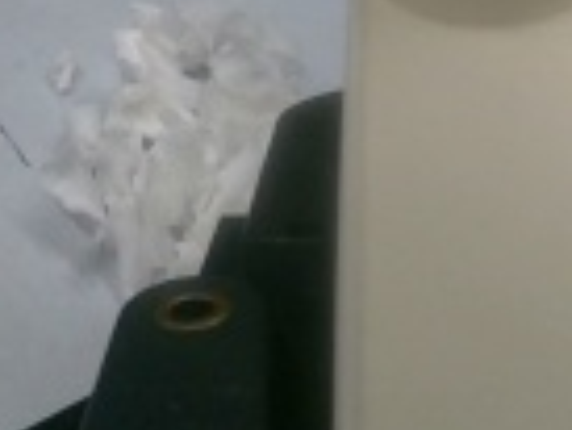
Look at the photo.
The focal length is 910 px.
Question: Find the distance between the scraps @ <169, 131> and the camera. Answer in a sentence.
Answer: The distance between the lens and the scraps @ <169, 131> is 0.28 m.

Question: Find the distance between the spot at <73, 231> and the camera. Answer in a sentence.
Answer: The distance between the lens and the spot at <73, 231> is 0.25 m.

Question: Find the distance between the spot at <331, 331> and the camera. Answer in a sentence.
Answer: The distance between the lens and the spot at <331, 331> is 0.08 m.

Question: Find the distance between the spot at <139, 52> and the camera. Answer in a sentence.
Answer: The distance between the lens and the spot at <139, 52> is 0.30 m.

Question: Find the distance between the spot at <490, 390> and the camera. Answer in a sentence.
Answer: The distance between the lens and the spot at <490, 390> is 0.07 m.

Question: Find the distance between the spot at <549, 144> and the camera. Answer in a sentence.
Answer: The distance between the lens and the spot at <549, 144> is 0.08 m.

